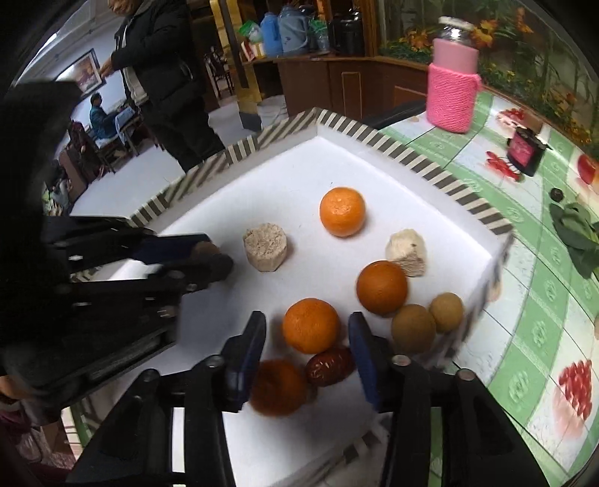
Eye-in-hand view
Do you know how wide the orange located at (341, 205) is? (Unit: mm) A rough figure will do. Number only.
30

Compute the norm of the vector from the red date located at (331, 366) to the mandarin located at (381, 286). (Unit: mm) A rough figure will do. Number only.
49

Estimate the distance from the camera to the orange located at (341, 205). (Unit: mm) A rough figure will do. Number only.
144

